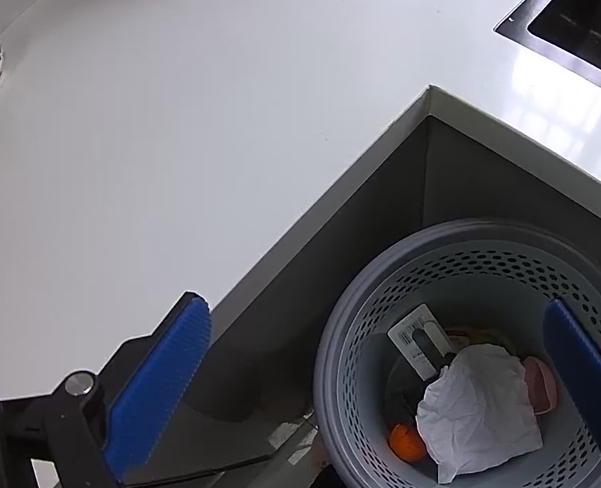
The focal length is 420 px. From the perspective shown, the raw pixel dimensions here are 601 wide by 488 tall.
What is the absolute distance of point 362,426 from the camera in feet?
1.18

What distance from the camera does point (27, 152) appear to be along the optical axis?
38.0cm

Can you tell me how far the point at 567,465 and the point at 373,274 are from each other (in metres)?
0.25

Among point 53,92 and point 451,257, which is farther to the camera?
point 53,92

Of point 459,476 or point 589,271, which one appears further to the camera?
point 459,476

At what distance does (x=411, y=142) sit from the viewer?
1.190 ft

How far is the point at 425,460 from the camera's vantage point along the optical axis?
0.39 m

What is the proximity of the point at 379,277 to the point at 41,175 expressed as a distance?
33.5 cm

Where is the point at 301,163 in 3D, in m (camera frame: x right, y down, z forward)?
(0.000, -0.057, 0.295)

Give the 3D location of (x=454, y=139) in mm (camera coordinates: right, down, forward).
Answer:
(145, -98, 368)

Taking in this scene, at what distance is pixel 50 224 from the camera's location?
1.080 ft

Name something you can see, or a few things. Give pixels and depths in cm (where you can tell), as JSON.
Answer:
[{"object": "barcoded card", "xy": [416, 335], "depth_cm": 43.5}, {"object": "white L-shaped counter", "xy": [241, 50], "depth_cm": 36.1}, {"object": "crumpled white paper", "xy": [477, 413], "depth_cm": 39.1}, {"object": "grey perforated trash bin", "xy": [351, 379]}]

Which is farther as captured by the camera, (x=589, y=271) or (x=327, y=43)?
(x=327, y=43)

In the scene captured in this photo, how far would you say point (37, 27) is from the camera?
50.0 cm

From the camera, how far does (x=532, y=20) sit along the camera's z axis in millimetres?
308

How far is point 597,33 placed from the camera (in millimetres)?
506

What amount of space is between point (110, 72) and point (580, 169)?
455 mm

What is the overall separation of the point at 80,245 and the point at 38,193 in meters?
0.10
